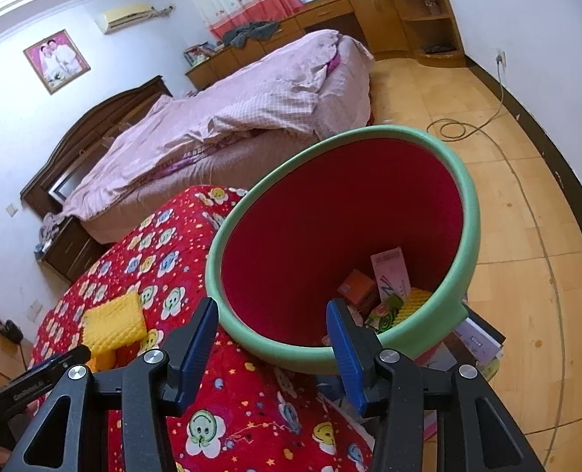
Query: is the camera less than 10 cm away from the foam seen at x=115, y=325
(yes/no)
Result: no
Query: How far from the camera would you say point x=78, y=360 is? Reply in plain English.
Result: 18.1 cm.
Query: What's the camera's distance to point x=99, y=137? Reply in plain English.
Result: Roughly 197.9 cm.
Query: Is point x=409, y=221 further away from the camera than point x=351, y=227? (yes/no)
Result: no
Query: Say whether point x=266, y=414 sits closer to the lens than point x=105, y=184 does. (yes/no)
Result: yes
